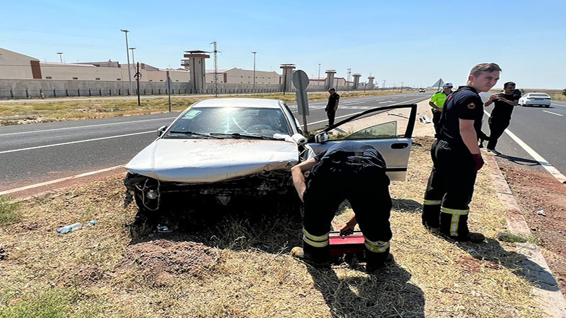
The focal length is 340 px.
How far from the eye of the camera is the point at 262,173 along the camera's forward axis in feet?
10.4

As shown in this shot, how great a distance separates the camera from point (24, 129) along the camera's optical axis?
11.3 meters

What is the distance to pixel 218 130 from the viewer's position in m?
4.14

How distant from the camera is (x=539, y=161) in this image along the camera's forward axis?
8466 millimetres

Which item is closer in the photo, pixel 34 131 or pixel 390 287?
pixel 390 287

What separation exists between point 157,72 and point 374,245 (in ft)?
246

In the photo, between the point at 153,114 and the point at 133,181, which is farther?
the point at 153,114

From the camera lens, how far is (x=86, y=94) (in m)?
42.8

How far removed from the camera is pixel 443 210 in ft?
12.3

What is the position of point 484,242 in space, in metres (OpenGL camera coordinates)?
(2.07, -0.88, -3.75)

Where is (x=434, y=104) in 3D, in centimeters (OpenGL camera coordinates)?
(372, 135, -887)

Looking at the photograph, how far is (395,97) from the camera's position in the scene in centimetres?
5860

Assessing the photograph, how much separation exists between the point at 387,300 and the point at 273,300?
87 cm

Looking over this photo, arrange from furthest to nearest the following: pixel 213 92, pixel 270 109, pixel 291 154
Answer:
pixel 213 92, pixel 270 109, pixel 291 154

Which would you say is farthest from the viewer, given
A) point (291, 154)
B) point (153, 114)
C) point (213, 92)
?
point (213, 92)

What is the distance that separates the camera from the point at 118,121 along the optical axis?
1499cm

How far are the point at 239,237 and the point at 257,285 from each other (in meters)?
0.76

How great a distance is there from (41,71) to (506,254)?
66654 millimetres

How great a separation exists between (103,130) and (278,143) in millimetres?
10279

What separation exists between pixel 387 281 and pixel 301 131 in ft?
7.69

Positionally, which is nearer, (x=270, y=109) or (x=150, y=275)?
(x=150, y=275)

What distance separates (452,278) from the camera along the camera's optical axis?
3.01m

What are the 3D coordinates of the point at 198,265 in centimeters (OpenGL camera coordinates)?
(-74, -91, -281)
